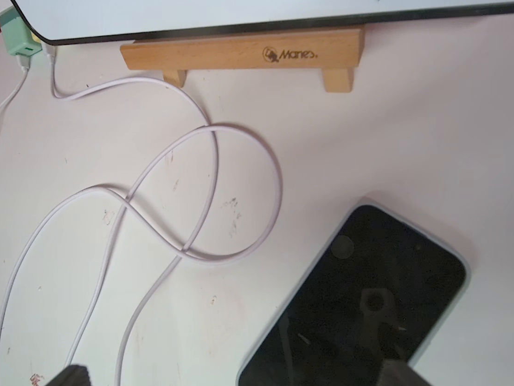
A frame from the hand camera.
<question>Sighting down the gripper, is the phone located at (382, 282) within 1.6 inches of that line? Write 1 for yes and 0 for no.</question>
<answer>0</answer>
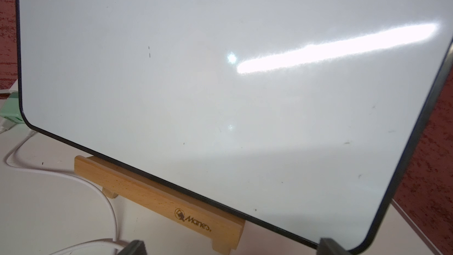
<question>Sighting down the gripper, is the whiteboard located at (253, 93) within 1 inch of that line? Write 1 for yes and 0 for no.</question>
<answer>0</answer>
